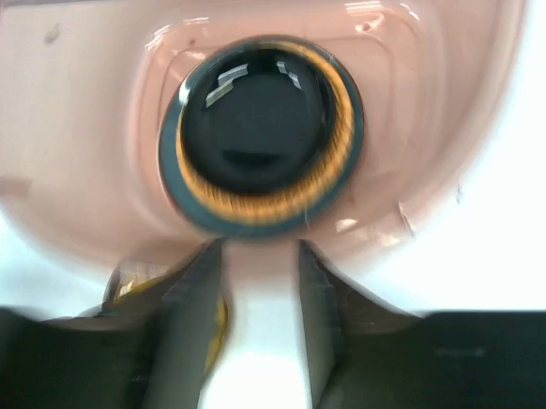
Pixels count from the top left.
camera distance: the point at 115,128 less than the point at 446,174? -> no
Which has the larger distance to the camera, the point at 517,264 or the point at 209,11? -> the point at 209,11
For this image, determine the depth of the point at 186,89. No need to be exact. -> 15 in
In three-dimensional space, how far apart are the point at 517,264 and the point at 209,11? No need to be exact. -> 17 in
Is the point at 492,113 nearer to the camera than the point at 530,120, or the other way round? -> the point at 492,113
Roughly how far is the point at 115,128 from the point at 446,174 in the actual scene? No need to be exact. -> 15 in
